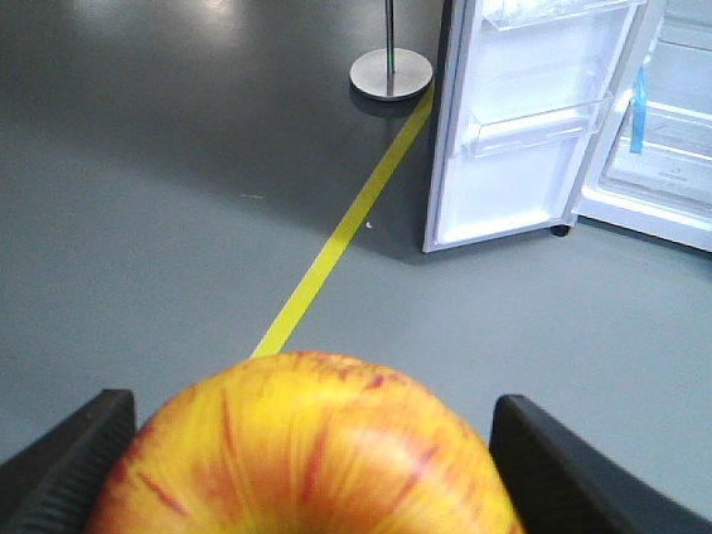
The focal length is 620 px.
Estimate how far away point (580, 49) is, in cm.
115.4
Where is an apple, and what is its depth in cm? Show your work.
Location: (309, 477)
Opposite edges: (107, 477), (498, 477)
Size in pixels = 498 − 107 = 391 px
Actual size ≈ 5.9 cm
Depth = focal length × actual size / size in pixels = 620 × 5.9 / 391 = 9.4 cm
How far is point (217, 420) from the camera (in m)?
0.092
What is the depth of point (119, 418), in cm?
10.6
